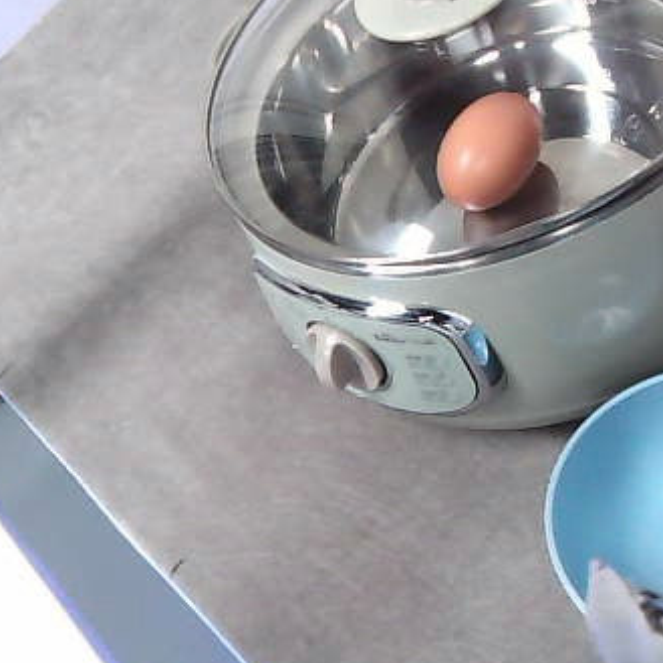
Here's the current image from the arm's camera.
**Suppose a tracker confused the two and placed the lid at the brown egg at <488, 152>'s location. In the image, is its error toward the right or left?**
left

**With scissors working down from the picture's top, which of the lid or the brown egg at <488, 152> do they reach first?**
the lid

**If a plan requires the lid to be left of the gripper in the camera view, is that requirement met?**
no

**Would the brown egg at <488, 152> be cut away before the middle if you cropped the photo bit by bit from its left side?**
no

